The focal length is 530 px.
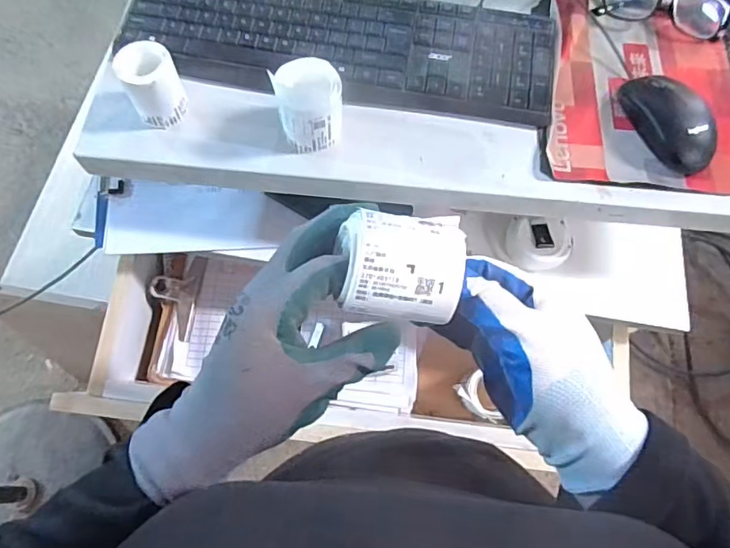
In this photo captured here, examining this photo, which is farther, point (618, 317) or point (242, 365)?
point (618, 317)

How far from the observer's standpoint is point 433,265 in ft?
0.981

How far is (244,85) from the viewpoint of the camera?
498mm

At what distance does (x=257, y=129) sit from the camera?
1.623 feet

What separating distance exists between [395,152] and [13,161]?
1.640 metres

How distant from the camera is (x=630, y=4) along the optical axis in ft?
1.787

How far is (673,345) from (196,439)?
1599 mm

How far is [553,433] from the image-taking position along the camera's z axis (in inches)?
12.24

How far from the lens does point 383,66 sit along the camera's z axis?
495mm

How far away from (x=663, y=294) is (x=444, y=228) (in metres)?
0.397

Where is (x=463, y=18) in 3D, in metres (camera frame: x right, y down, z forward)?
(0.099, -0.259, 0.519)

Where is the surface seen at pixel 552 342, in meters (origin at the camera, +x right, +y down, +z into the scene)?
(0.106, 0.038, 0.303)

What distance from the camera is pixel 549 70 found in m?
0.502

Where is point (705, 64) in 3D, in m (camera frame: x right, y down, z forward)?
(0.347, -0.215, 0.534)

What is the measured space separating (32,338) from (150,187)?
3.587ft

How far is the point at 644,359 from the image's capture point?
1.550 meters

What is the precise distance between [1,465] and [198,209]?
3.696 feet

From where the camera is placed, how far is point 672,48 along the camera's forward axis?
1.767ft

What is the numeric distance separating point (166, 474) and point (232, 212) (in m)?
0.338

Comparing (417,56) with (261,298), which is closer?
(261,298)

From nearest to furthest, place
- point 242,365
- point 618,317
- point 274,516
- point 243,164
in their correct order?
point 274,516
point 242,365
point 243,164
point 618,317

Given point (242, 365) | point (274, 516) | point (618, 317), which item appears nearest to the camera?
point (274, 516)

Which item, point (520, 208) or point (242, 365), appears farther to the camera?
point (520, 208)
